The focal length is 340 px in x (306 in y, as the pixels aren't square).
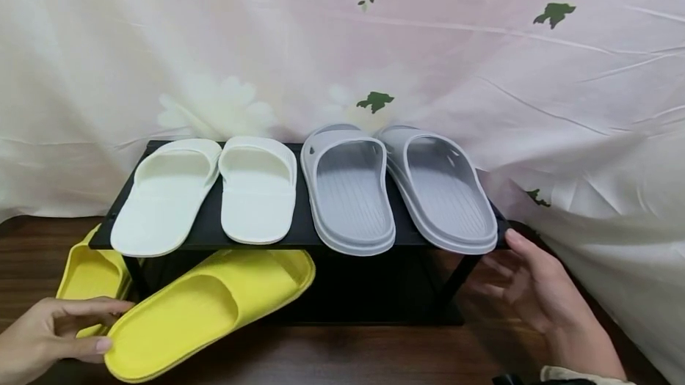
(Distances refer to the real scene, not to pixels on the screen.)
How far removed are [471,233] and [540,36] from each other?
0.299 metres

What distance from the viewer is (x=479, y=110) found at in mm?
527

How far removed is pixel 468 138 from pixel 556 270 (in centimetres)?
24.1

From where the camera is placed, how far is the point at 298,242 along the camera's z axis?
0.358 metres

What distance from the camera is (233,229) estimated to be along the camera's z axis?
340 mm

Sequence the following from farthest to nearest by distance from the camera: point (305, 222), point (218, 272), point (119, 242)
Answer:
1. point (305, 222)
2. point (218, 272)
3. point (119, 242)

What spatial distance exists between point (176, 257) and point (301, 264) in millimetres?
263

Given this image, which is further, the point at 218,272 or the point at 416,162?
the point at 416,162

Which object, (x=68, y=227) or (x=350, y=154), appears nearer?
(x=350, y=154)

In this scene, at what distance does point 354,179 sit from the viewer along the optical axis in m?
0.443

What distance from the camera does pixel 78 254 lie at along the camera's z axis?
466mm

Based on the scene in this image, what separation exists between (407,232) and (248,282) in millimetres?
187

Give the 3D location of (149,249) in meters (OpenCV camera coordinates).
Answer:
(-0.183, 0.061, 0.302)

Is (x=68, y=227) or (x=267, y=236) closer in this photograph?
(x=267, y=236)

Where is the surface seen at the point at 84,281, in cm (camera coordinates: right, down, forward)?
(-38.1, 14.8, 45.4)

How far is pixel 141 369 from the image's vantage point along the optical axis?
322mm

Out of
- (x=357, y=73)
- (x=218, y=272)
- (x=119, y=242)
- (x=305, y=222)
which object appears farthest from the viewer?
(x=357, y=73)

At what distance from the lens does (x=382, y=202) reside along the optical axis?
0.401 metres

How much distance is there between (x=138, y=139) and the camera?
45.4cm

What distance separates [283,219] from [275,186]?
6.6cm

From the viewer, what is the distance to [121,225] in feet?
1.049

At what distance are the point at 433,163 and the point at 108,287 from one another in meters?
0.525

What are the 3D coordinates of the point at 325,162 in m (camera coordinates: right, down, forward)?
(-0.024, -0.047, 0.477)
